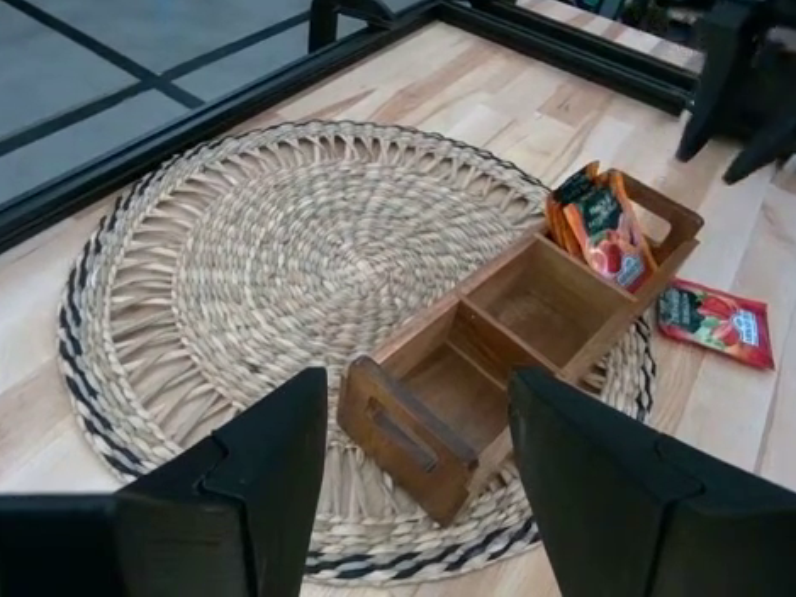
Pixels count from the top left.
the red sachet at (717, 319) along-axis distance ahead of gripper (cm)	25.3
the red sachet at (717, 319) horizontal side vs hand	right
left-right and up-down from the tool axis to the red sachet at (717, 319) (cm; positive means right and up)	(22.7, -8.8)
